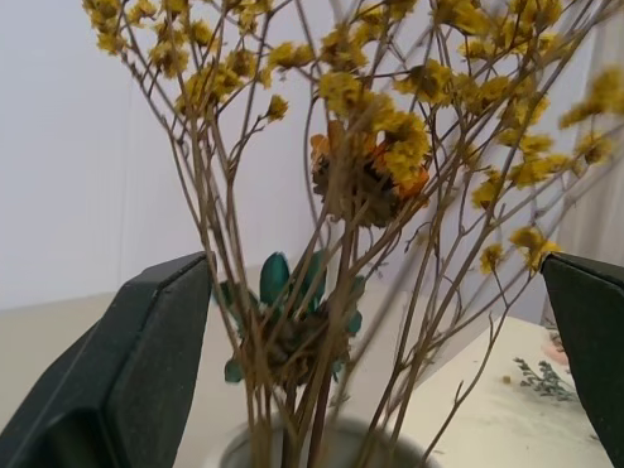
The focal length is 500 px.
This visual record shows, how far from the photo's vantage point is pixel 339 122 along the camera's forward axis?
0.170 meters

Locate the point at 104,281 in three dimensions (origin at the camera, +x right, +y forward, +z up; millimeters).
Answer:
(-256, 620, -60)

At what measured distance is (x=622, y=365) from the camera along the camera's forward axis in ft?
0.247

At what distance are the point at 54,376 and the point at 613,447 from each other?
85 millimetres

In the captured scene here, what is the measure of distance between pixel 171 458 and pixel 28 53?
539 millimetres

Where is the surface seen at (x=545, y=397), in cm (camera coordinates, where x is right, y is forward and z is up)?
(23.7, 49.4, -16.8)

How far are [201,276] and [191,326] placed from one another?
10mm

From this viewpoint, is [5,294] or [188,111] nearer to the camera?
[188,111]

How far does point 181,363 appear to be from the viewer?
0.272 feet

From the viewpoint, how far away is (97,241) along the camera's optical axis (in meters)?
0.601

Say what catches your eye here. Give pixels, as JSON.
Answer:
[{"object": "thin stems", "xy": [305, 433]}]

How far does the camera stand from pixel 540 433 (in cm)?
42.7

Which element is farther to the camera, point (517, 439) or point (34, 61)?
point (34, 61)

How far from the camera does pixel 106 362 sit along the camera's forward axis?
0.212 feet

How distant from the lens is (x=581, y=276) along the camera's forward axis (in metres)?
0.088

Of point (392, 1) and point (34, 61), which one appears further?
point (34, 61)

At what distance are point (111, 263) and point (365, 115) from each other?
1.760 ft

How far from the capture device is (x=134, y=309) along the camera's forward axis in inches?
2.91
